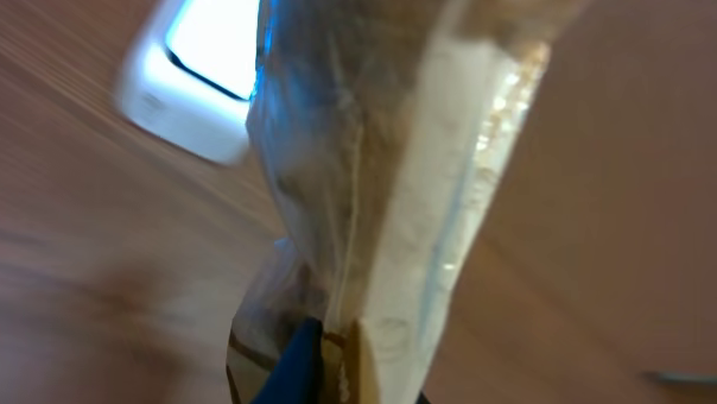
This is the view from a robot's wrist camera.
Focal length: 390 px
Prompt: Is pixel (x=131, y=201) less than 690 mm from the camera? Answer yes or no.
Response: yes

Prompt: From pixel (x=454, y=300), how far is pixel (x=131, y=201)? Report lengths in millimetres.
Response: around 326 mm

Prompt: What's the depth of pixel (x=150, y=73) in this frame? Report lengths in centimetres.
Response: around 26.1 cm

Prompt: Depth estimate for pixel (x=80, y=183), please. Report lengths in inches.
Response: around 10.4 in

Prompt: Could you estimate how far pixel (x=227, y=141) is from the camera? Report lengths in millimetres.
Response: around 299 mm

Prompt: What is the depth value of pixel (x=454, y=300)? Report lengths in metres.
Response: around 0.423 m

